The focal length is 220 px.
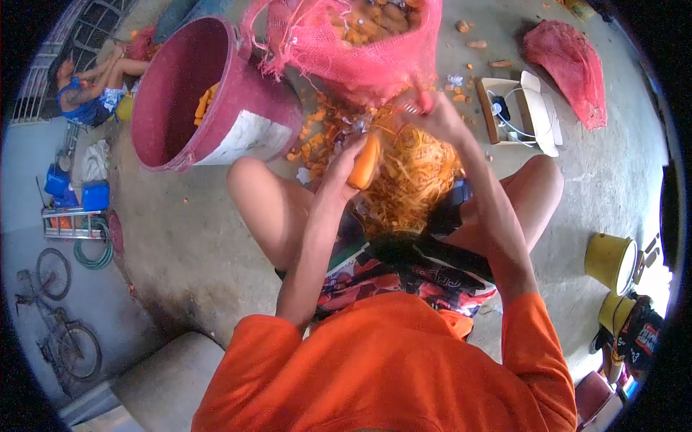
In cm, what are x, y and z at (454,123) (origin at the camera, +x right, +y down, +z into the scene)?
(20.1, -16.1, 32.3)

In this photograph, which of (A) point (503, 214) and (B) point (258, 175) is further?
(B) point (258, 175)

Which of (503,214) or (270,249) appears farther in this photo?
(270,249)

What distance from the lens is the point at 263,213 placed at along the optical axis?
1.362 feet

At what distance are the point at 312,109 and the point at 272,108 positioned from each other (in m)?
0.287

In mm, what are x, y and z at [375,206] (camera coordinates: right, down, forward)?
(133, -35, 784)

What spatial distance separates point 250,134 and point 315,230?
0.356 meters

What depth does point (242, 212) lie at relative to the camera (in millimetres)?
428

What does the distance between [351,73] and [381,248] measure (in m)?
0.398

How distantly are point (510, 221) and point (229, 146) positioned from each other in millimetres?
629

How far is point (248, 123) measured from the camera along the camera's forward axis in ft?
1.635

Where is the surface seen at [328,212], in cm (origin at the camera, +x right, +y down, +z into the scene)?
(-1.7, -0.7, 39.7)

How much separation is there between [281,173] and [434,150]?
0.582 m

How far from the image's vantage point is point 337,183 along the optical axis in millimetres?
395

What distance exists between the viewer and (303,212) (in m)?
0.455

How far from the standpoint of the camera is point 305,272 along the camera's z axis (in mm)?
382

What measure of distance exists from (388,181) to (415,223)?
18.7cm

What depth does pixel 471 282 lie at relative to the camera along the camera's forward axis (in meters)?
0.365

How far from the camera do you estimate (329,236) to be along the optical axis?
40.2 cm

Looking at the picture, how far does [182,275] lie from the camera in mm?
1111
